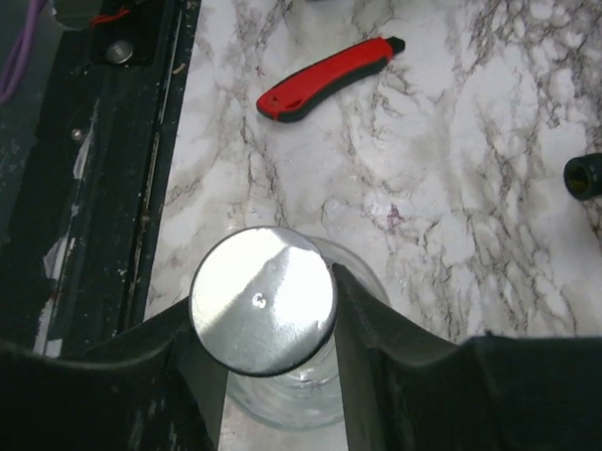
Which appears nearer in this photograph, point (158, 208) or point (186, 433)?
point (186, 433)

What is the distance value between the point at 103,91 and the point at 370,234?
1.024 ft

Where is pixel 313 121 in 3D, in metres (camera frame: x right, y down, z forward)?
(0.012, -0.100, 0.373)

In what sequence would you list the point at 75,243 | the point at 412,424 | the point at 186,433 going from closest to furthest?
the point at 412,424, the point at 186,433, the point at 75,243

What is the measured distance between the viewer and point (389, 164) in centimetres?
35.2

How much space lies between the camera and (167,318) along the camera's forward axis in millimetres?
94

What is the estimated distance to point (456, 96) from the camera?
367mm

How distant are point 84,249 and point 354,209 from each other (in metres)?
0.25

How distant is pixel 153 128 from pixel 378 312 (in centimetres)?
35.8

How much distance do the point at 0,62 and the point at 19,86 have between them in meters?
0.05

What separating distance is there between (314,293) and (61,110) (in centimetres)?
42.6

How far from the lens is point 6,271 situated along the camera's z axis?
351mm

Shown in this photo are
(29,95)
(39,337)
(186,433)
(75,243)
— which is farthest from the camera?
(29,95)

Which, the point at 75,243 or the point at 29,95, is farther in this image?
the point at 29,95

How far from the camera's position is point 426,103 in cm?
36.8

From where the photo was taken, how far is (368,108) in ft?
1.22

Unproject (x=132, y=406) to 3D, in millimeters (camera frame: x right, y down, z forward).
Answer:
(-23, 25, 53)

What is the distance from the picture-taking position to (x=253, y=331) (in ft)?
0.27

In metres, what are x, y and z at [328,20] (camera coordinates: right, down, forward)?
(0.029, -0.218, 0.410)

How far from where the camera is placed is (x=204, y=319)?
3.55 inches

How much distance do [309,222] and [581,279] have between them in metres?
0.22

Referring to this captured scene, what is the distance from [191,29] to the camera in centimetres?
42.7
